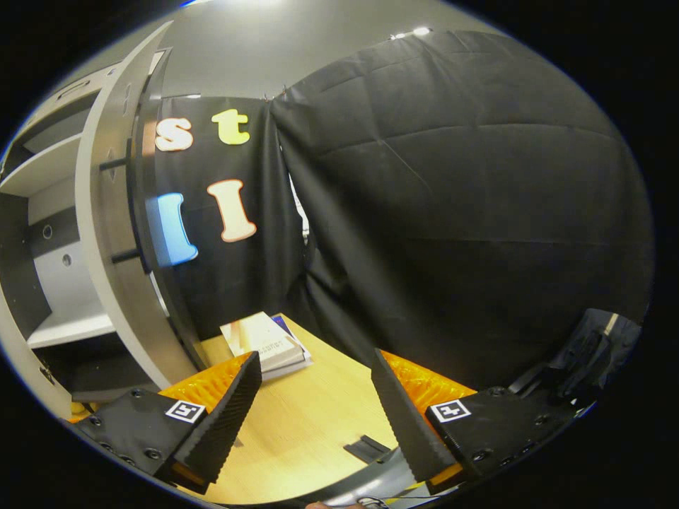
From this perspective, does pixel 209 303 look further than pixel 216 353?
Yes

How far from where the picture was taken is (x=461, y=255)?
1.864 ft

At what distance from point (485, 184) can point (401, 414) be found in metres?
0.59

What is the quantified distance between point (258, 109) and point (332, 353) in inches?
54.43

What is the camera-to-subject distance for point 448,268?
1.992 feet

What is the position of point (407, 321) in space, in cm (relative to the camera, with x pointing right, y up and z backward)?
(25.1, -27.0, -74.8)

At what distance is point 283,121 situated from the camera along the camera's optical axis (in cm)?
92.5

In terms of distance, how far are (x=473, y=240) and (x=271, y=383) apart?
0.70m

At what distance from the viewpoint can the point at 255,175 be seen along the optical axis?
95.7cm

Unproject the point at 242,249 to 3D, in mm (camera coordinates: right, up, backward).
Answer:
(-422, 25, -907)

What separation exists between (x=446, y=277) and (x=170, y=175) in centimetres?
108.8

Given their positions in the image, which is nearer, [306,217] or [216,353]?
[216,353]

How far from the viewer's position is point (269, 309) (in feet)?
3.28

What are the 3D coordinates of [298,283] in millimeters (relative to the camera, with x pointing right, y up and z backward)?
(-206, -163, -1098)

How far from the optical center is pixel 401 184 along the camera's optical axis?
0.63 metres

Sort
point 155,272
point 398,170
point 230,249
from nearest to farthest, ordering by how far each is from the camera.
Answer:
point 155,272 → point 398,170 → point 230,249

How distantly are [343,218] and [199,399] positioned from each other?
825 millimetres

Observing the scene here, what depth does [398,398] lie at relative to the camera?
0.283 feet

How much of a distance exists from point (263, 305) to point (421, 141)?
98.5 centimetres

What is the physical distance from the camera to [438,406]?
0.212ft

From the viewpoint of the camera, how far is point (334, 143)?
0.75m

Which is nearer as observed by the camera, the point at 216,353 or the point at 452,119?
the point at 452,119

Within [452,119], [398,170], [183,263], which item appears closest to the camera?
[452,119]
